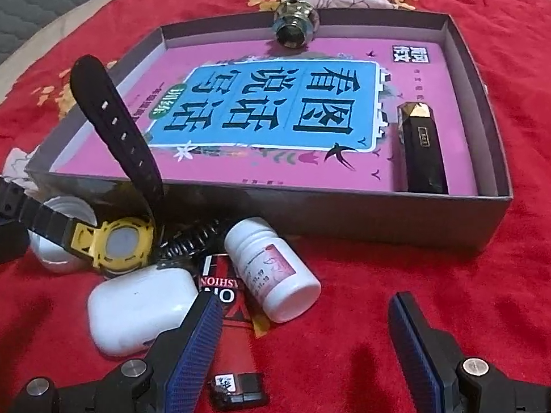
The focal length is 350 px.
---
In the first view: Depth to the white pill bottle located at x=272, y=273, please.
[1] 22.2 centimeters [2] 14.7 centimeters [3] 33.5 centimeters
2
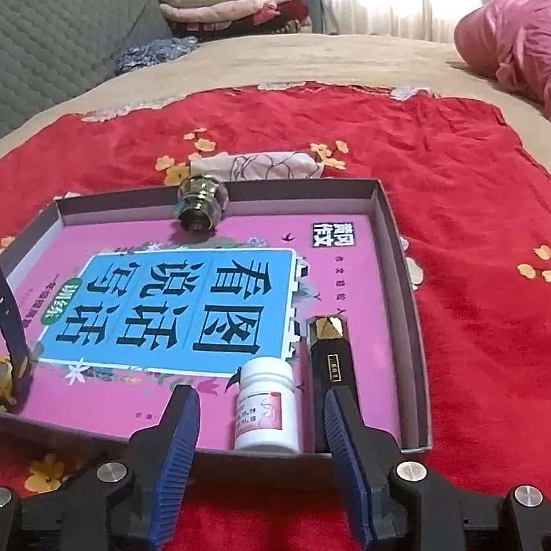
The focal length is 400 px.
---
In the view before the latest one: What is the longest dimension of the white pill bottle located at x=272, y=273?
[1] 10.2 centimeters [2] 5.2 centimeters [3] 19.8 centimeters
2
